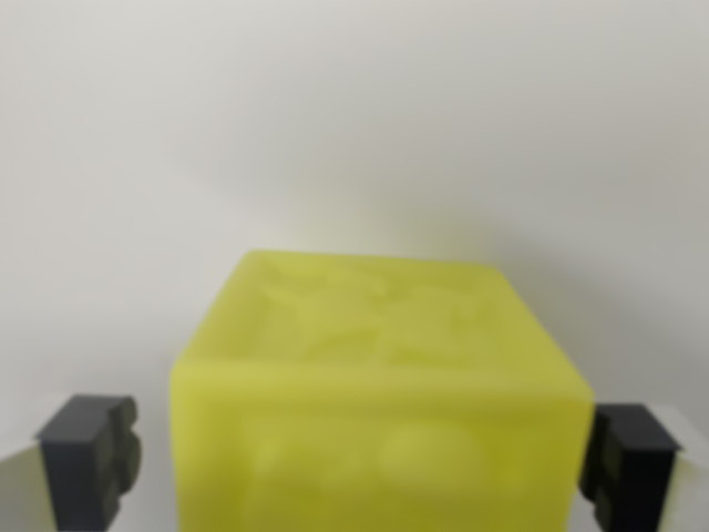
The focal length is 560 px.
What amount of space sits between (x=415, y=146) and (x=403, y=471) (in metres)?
0.063

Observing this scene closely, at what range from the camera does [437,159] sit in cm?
11.4

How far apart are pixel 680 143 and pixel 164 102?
10.3cm

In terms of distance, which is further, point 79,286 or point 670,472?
point 79,286

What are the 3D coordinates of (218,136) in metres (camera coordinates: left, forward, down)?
(0.029, 0.112, -0.026)

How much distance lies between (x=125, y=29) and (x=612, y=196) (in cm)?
10.1

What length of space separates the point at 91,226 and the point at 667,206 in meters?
0.119

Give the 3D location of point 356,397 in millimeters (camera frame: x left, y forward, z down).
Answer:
(1, 75, 17)

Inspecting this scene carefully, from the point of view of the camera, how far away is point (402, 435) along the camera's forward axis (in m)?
0.076

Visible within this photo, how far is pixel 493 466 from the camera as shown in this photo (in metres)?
0.078

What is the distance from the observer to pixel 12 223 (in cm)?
11.6

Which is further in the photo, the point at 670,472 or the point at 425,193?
the point at 425,193

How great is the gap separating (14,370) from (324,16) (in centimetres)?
10.1

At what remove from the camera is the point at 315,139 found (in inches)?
4.41

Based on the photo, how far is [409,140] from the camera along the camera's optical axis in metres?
0.112

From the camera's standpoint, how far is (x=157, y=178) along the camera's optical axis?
0.114 m

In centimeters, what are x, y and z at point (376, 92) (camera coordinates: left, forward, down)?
(-0.2, 11.0, -3.4)

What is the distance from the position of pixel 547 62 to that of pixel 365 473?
8.3 centimetres

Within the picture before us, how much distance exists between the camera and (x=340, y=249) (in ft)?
0.389

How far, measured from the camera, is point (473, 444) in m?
0.077

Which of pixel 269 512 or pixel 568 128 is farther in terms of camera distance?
pixel 568 128
